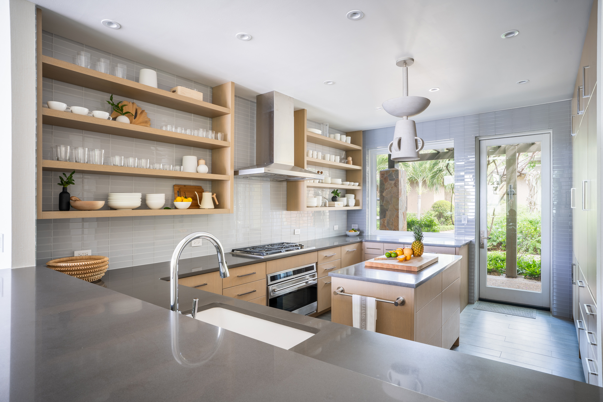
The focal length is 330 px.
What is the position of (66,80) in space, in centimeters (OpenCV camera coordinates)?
(-168, -86, 234)

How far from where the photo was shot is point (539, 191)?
4.14 metres

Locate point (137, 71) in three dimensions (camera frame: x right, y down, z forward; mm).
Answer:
(-1411, -1117, 2812)

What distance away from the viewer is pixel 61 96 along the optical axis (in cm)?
236

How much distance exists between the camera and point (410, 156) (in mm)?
2582

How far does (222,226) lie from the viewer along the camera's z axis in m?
3.50

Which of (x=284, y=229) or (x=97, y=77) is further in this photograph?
(x=284, y=229)

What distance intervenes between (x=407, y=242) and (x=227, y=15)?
3.41 m

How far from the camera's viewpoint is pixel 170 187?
302cm

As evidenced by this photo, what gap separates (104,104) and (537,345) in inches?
173

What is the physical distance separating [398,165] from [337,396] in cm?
520

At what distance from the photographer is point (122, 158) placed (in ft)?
8.09

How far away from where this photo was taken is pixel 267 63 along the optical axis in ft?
9.50

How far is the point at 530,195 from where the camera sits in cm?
421

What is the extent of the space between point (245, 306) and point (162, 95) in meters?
1.99

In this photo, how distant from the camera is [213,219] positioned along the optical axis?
3408 mm

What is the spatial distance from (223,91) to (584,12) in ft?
9.48

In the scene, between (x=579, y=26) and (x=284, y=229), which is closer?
(x=579, y=26)

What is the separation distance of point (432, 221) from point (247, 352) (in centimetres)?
484

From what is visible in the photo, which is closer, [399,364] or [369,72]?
[399,364]

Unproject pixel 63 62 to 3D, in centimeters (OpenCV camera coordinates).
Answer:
(-154, -90, 212)

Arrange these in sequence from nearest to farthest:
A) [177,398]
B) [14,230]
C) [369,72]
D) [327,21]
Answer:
[177,398] < [14,230] < [327,21] < [369,72]

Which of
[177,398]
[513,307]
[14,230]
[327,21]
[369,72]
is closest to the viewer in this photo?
[177,398]
